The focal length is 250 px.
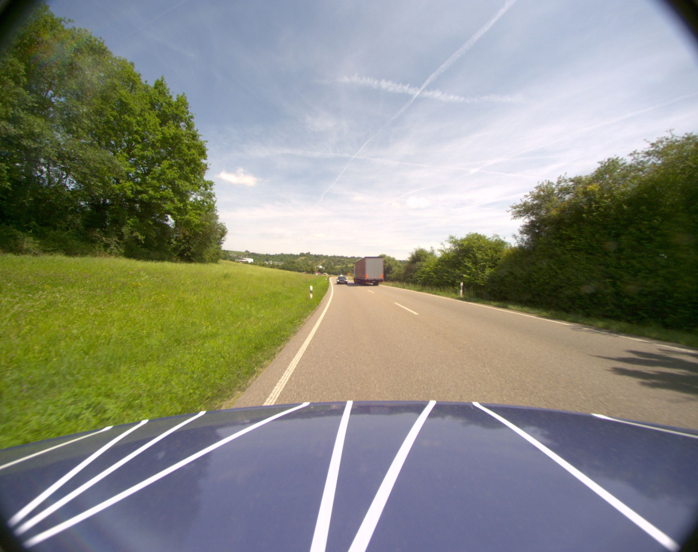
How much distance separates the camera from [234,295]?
12986 millimetres

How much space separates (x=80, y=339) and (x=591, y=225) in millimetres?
15902

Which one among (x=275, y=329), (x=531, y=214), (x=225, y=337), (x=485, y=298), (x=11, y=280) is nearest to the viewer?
(x=225, y=337)

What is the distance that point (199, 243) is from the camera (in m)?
32.0

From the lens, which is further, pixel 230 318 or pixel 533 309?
pixel 533 309

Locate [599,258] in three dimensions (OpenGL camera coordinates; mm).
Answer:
(8834, 730, -8680)

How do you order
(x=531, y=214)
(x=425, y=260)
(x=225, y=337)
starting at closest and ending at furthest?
1. (x=225, y=337)
2. (x=531, y=214)
3. (x=425, y=260)

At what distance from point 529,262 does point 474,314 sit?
5397 millimetres

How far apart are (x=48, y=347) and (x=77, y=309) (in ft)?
10.2

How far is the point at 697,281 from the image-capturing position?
244 inches

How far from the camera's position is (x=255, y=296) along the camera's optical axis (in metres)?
13.7

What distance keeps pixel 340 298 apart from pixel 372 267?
1500 centimetres

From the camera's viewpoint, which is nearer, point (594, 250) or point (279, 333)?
point (279, 333)

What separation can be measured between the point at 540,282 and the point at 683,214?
430 cm

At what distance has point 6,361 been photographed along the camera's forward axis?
3.79m

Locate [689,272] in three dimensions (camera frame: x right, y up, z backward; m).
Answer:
(8.86, 0.17, -6.41)

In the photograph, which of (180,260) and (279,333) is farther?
(180,260)

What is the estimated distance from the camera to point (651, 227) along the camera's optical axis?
725cm

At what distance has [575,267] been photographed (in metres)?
9.41

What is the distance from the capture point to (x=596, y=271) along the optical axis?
28.2 ft

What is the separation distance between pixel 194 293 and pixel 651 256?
16693 mm

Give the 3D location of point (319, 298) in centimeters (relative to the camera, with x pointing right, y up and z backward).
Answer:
(-207, -135, -1650)

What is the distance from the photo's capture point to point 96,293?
809 centimetres
